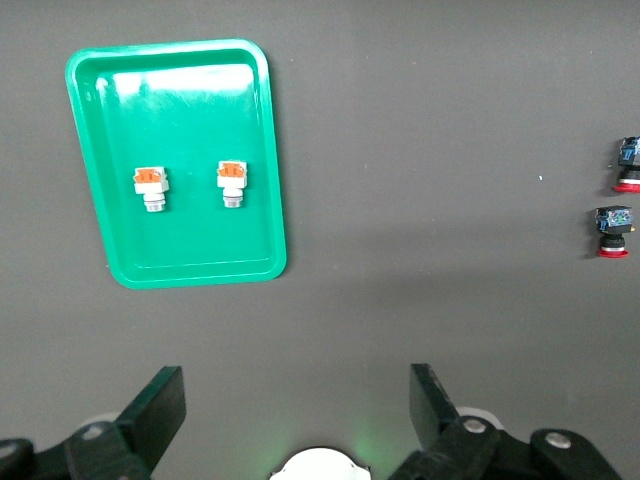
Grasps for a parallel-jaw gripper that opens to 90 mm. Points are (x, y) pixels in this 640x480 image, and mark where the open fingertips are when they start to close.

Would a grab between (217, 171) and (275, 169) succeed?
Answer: No

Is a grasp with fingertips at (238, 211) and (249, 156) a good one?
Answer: Yes

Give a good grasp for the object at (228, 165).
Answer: [[214, 182], [255, 183]]

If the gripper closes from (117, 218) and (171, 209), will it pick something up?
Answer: No

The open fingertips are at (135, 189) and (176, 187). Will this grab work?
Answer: Yes

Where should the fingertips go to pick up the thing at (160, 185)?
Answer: [[131, 189], [180, 189]]

